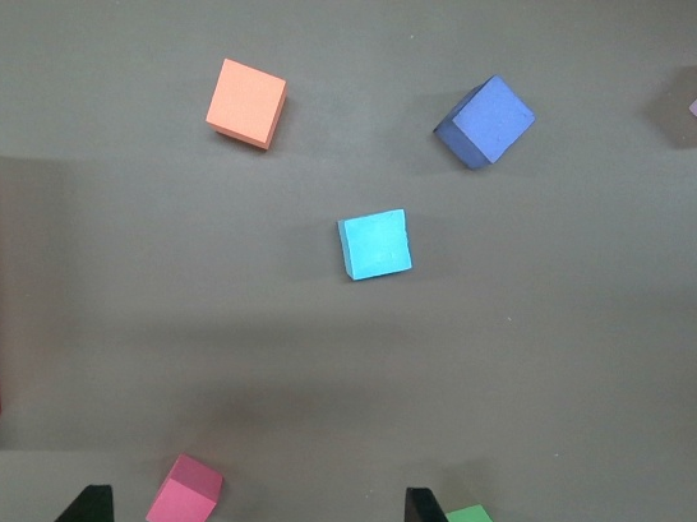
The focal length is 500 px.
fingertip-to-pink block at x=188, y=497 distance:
0.415 metres.
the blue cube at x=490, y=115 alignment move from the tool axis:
0.198 metres right; 0.221 metres up.
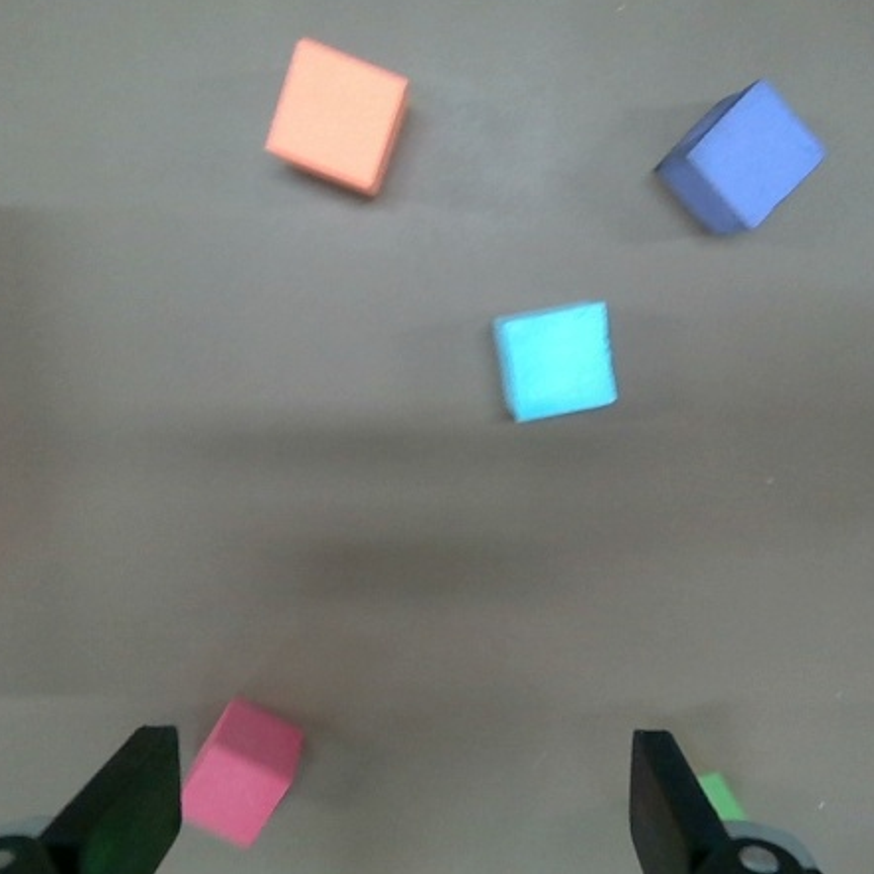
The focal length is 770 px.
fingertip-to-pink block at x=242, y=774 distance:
0.395 metres.
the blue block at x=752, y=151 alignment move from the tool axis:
0.176 metres right; 0.211 metres up.
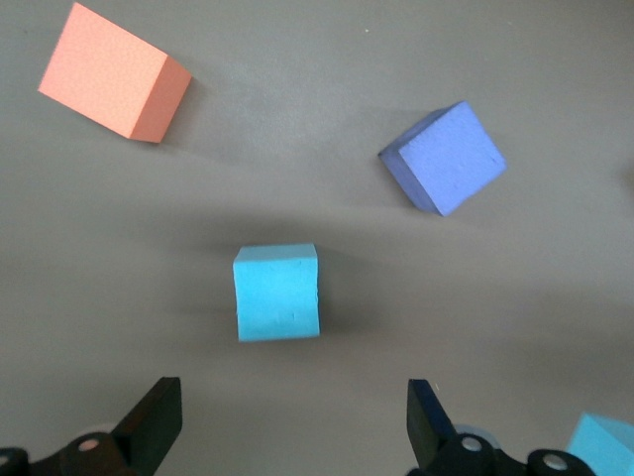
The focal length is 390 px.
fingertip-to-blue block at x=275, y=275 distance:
0.118 metres.
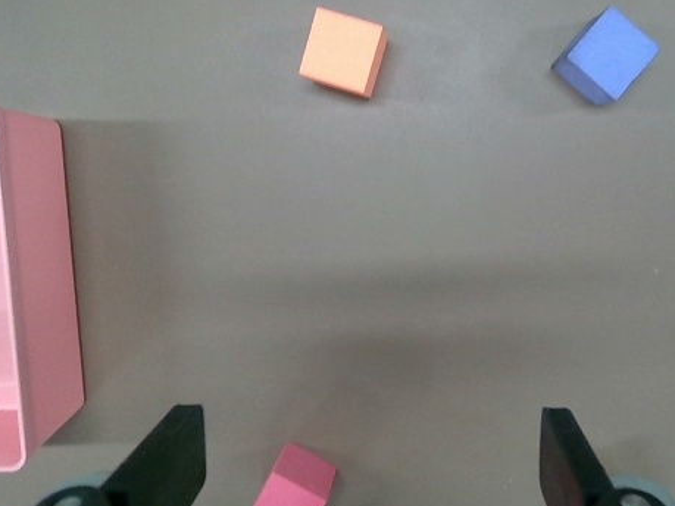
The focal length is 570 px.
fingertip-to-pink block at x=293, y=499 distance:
0.443 metres.
